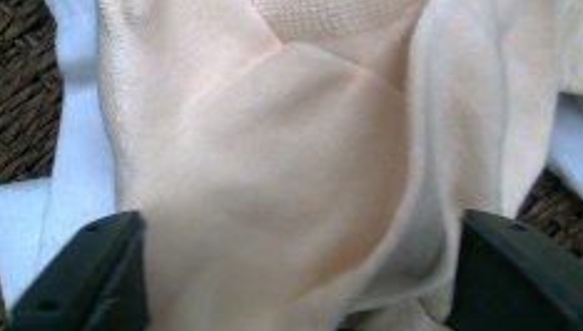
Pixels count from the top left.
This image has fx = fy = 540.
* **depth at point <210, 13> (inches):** 3.7
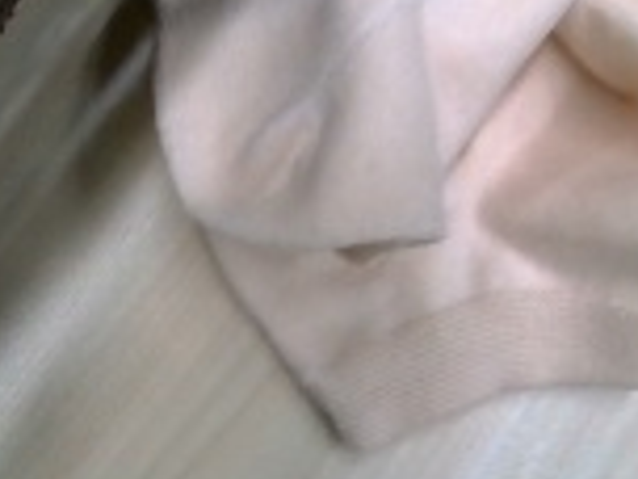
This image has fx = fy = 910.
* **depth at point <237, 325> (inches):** 6.5
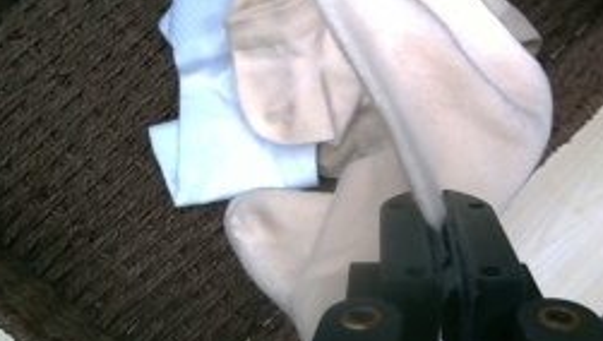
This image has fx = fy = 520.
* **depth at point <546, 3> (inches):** 13.1
